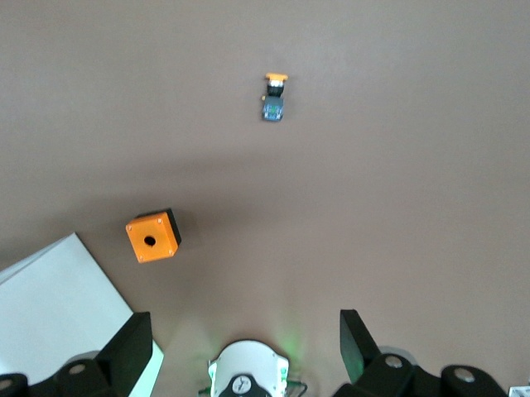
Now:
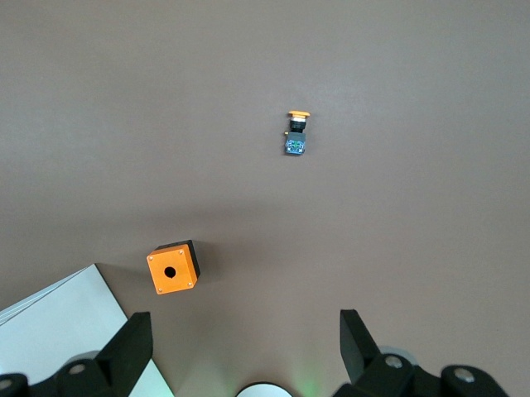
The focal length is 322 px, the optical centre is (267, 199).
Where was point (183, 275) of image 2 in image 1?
[163, 243]
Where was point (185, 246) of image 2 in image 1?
[164, 214]
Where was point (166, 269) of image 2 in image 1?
[146, 238]
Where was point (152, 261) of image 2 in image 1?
[131, 231]
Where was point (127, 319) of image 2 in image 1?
[112, 285]
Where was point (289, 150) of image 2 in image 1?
[266, 116]
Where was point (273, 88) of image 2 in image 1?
[249, 48]
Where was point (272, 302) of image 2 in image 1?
[252, 266]
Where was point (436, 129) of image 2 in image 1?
[418, 92]
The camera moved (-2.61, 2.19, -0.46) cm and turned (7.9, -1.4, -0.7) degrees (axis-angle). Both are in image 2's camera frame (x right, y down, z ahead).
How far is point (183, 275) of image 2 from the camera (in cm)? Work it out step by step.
In image 1: (163, 243)
Lens distortion: small
Corrected for the turn = (163, 243) rotated by (-7.9, 1.4, 0.7) degrees = (168, 288)
Disparity in x = 168 - 183 = -15 px
Pixels from centre = 168 - 267 = -99 px
Depth = (focal length · move right - pixels from centre · move ahead) / disparity = (322 · (-2.61) - (-99) · (-0.46)) / (-15) = (-840.42 - 45.54) / (-15) = -885.96 / (-15) = 59.1 cm
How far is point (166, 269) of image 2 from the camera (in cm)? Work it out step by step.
In image 1: (146, 238)
Lens distortion: small
Corrected for the turn = (146, 238) rotated by (-7.9, 1.4, 0.7) degrees = (151, 282)
Disparity in x = 151 - 166 = -15 px
Pixels from centre = 151 - 267 = -116 px
Depth = (focal length · move right - pixels from centre · move ahead) / disparity = (322 · (-2.61) - (-116) · (-0.46)) / (-15) = (-840.42 - 53.36) / (-15) = -893.78 / (-15) = 59.6 cm
